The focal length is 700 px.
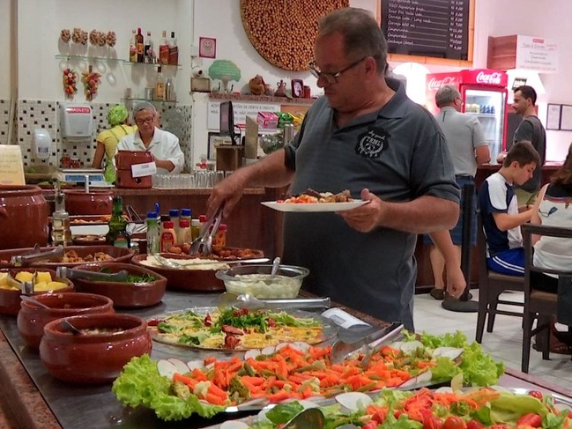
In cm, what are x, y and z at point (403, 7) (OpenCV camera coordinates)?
(143, -252, 853)

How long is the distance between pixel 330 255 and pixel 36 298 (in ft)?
3.29

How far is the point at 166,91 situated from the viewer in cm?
756

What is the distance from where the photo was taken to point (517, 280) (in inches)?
177

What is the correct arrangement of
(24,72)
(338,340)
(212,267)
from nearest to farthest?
(338,340), (212,267), (24,72)

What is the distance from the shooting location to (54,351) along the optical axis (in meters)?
1.26

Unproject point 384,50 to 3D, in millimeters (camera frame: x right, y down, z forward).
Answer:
(320, -531, 2270)

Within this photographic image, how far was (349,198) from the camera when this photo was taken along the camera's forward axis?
6.84 ft

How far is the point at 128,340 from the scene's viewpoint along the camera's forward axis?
1.29 metres

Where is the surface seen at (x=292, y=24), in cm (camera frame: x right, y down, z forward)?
(7, -211, 776)

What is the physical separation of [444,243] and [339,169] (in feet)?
1.60

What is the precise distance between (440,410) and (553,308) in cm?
331

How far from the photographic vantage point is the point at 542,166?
23.7 feet

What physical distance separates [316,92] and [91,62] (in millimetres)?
2543

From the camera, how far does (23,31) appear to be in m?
6.85

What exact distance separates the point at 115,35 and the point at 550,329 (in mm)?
5175

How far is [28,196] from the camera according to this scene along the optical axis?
2214mm

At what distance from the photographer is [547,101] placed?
985 centimetres

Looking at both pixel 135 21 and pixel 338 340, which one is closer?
pixel 338 340

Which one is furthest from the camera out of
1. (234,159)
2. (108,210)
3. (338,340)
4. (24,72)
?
(24,72)

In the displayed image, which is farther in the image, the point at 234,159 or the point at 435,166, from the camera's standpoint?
the point at 234,159

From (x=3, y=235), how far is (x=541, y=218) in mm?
3308
